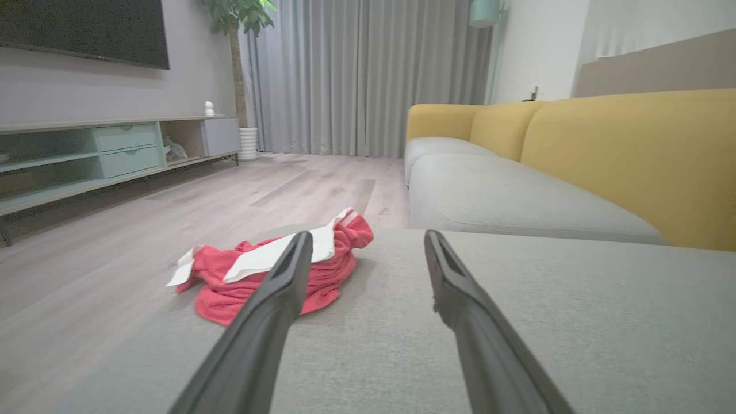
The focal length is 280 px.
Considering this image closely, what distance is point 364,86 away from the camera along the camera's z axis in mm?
3489

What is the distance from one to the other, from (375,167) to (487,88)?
1.650m

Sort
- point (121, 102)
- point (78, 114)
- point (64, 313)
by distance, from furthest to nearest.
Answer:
1. point (121, 102)
2. point (78, 114)
3. point (64, 313)

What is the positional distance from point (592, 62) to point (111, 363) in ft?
7.020

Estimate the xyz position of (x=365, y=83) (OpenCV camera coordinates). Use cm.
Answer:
(-3.1, -170.0, 347.5)

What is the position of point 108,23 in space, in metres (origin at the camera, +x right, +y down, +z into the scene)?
(-1.647, -1.249, 1.669)

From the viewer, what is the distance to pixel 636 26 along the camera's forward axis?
1.461m

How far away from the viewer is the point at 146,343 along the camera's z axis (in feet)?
0.850

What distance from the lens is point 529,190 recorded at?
2.671ft

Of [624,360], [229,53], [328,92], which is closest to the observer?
[624,360]

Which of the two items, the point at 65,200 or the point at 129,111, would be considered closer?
the point at 65,200

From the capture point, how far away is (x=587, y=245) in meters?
0.448

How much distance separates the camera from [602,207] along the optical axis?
0.736 m

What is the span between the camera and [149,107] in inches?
84.43

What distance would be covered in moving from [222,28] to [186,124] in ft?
4.142

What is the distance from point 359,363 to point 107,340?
0.884 m

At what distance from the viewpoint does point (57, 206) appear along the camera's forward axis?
1.649 metres

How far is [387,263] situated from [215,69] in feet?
11.087

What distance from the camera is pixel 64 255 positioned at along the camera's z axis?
111.8 cm

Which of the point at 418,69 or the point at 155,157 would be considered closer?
the point at 155,157

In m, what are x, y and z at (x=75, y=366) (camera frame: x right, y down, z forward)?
(-0.717, 0.360, 0.643)

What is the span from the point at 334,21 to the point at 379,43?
0.581 meters
